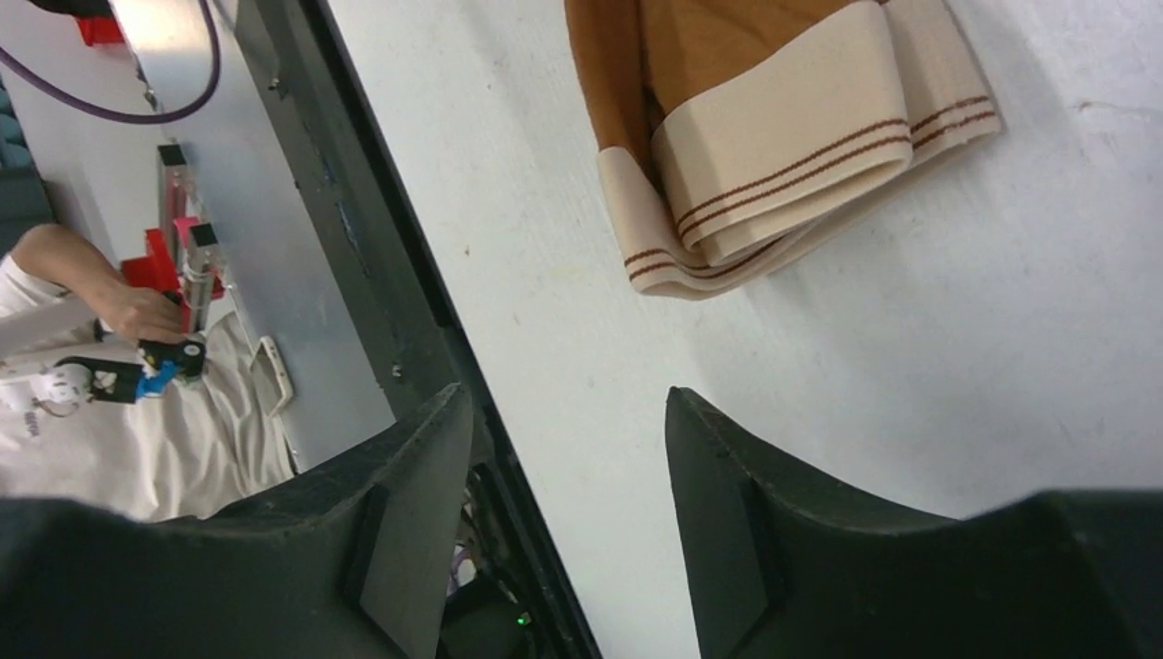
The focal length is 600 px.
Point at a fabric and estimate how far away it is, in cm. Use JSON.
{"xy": [776, 109], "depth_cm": 12.8}
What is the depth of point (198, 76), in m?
0.651
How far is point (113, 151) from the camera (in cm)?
221.2
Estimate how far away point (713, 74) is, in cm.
14.7
